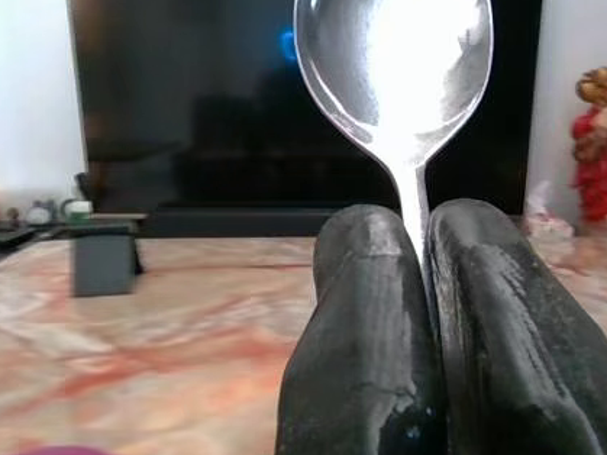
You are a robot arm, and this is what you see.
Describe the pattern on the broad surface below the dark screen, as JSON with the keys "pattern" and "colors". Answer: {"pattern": "marbled, with irregular streaks", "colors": ["cream", "reddish orange"]}
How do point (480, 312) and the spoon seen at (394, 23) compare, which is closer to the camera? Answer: Point (480, 312).
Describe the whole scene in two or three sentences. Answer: Two dark gripper fingers hold a shiny metal spoon upright by its handle, with the bowl of the spoon at the top. Behind it is a marbled surface in cream and reddish tones, with a large dark screen beyond it. Some small items sit at the left, and a red and gold decoration is at the right edge.
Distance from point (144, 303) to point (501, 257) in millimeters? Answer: Roughly 608 millimetres.
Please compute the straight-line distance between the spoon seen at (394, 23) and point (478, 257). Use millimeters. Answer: Roughly 61 millimetres.
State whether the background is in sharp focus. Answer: No, the background is blurry.
